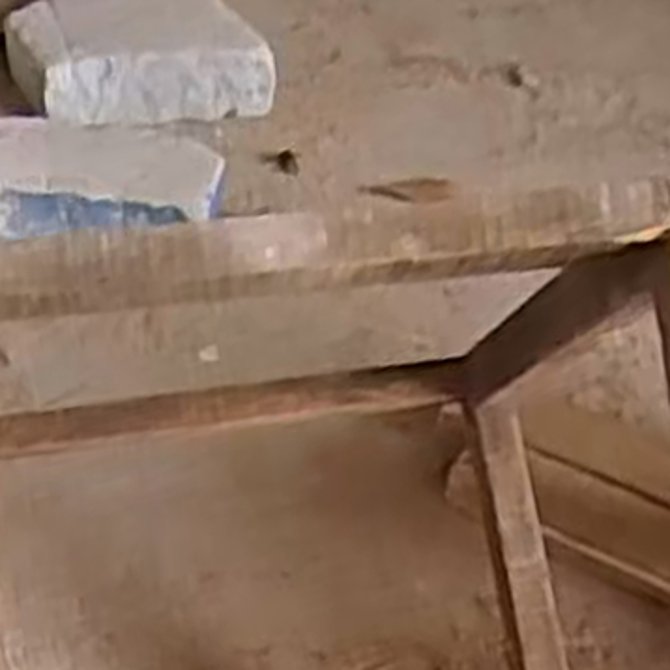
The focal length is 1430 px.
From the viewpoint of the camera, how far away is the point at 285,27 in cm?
143.7

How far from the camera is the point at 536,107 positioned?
141.2 centimetres

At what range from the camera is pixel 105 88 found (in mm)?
1279

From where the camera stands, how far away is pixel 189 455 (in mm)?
1035

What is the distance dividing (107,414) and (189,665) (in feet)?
0.70

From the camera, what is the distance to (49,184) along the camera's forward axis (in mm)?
1146

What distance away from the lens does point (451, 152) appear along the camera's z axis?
4.427 feet

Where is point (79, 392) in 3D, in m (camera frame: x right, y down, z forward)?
(-0.191, 0.042, 1.060)

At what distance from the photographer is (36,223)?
1.14 meters

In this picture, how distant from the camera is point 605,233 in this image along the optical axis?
0.53 metres

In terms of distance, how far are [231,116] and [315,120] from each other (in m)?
0.08

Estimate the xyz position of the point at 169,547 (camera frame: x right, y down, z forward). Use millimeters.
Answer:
(-113, 146, 972)

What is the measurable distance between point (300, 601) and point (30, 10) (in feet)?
2.14

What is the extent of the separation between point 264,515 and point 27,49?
541mm

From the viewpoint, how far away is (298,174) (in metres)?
1.28

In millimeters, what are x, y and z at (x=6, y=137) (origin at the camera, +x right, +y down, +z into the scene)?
(-265, -159, 1159)
